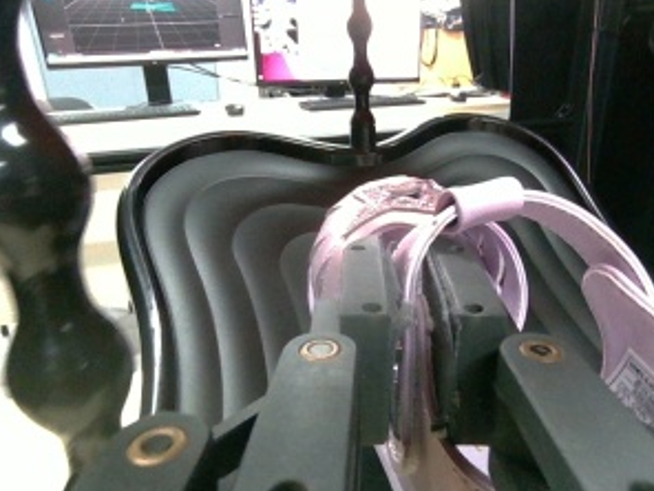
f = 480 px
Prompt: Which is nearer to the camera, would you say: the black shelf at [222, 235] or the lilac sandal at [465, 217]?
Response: Going with the lilac sandal.

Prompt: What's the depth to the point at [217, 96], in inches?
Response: Estimated at 66.9 inches.

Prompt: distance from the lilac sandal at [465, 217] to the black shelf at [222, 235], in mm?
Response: 176 millimetres

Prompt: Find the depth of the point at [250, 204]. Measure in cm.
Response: About 27.2 centimetres from the camera.

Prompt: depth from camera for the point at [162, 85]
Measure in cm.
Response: It's roughly 163.5 centimetres from the lens.

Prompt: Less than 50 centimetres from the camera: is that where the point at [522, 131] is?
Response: Yes

